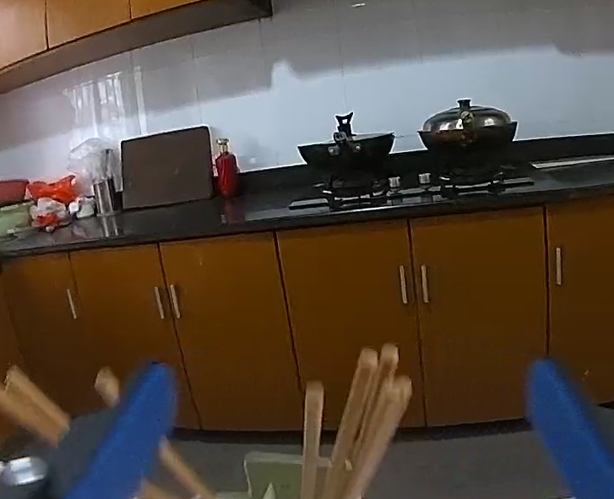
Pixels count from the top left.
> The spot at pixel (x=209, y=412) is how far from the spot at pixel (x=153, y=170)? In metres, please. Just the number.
1.00
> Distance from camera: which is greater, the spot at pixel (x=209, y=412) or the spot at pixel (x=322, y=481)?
spot at pixel (x=209, y=412)
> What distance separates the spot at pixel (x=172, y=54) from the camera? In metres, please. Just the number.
2.02
